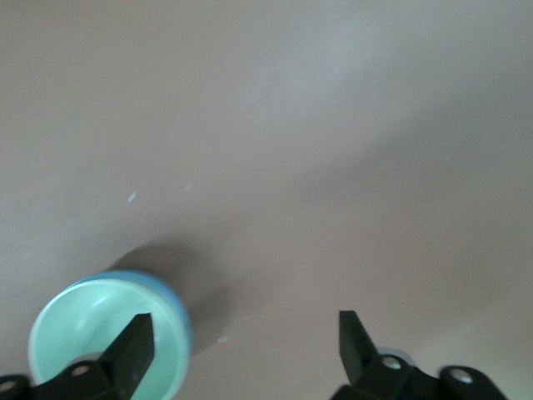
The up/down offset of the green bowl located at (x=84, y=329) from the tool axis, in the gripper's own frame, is 7.7 cm down.
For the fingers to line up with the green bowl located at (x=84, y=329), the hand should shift 16.1 cm left.
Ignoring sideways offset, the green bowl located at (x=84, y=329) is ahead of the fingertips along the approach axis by 13.1 cm.
